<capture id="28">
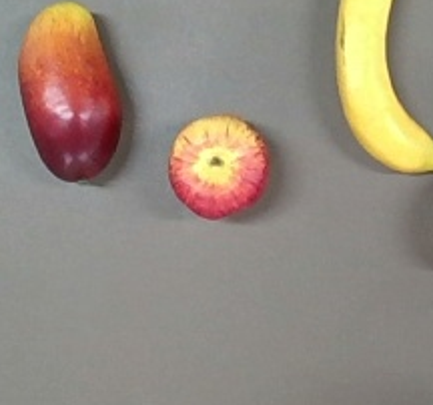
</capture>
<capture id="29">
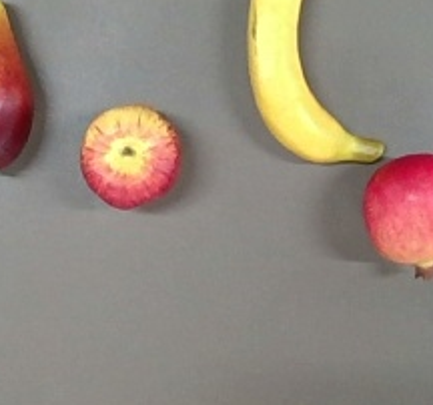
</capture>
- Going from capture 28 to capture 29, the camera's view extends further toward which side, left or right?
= right
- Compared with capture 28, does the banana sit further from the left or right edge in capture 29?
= right
